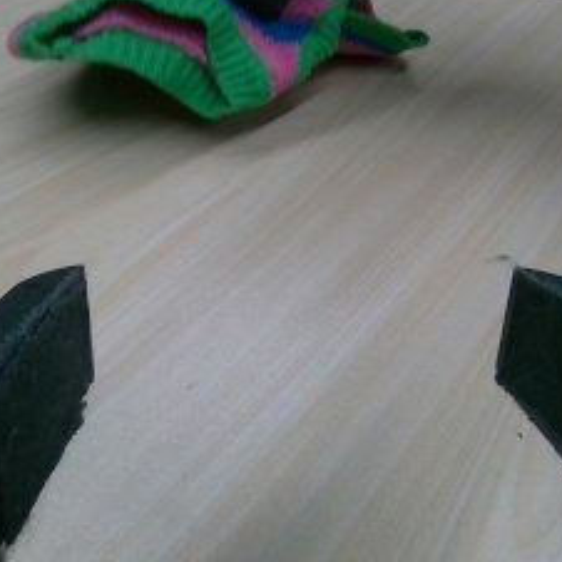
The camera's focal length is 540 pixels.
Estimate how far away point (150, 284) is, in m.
0.21
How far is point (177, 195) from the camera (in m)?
0.24
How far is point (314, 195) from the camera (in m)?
0.24
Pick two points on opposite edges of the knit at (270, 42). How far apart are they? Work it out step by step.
True span: about 22.7 cm
Edges: (8, 42), (426, 42)
Apparent span = 426 - 8 = 418 px
